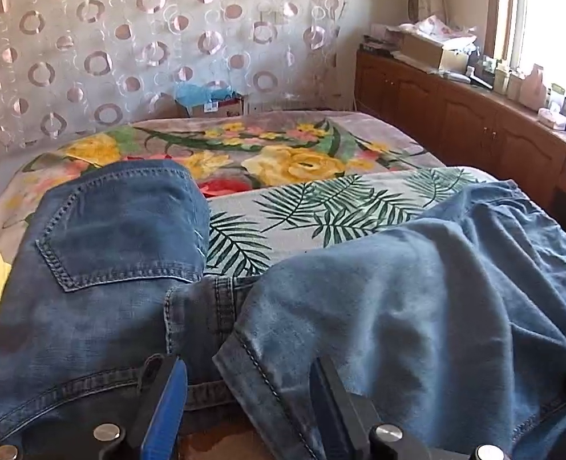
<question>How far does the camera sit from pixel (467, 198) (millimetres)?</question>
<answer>The distance from the camera to pixel (467, 198) is 403mm.</answer>
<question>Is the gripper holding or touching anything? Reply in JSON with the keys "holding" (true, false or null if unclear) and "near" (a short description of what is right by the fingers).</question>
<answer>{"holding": false, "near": "blue denim clothing"}</answer>
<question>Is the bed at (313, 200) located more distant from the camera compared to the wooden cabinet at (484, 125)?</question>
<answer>no</answer>
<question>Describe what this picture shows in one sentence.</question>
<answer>Blue denim clothing lies in front of a robot gripper on a bed with floral and leaf-patterned covers, with a patterned curtain behind and a long wooden cabinet by a window.</answer>
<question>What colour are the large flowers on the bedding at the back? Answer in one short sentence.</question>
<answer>The large flowers are mostly yellow, with some red ones.</answer>
